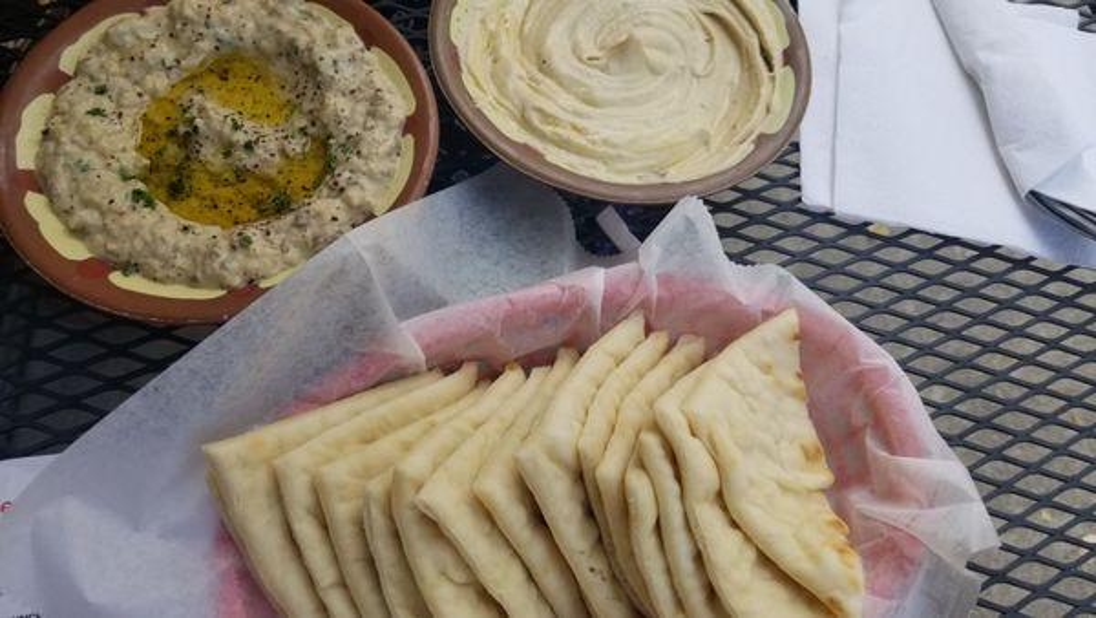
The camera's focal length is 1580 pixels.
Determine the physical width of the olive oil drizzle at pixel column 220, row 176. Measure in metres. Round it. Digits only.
0.07

